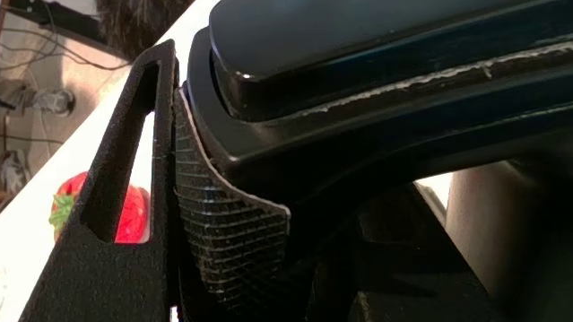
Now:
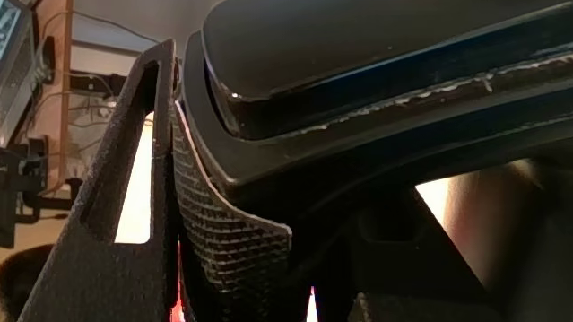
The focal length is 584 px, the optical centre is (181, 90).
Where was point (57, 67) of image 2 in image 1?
out of view
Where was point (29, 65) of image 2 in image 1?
out of view
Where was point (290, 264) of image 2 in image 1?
on the gripper
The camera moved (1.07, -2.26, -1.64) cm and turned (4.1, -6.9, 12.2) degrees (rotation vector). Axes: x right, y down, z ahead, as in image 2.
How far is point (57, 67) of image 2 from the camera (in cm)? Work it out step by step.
Same point in image 1: out of view, so can't triangulate
Depth by eye ≈ 121.6 cm
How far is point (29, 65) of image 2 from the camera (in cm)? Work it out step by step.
Same point in image 1: out of view, so can't triangulate
Depth by eye ≈ 134.8 cm
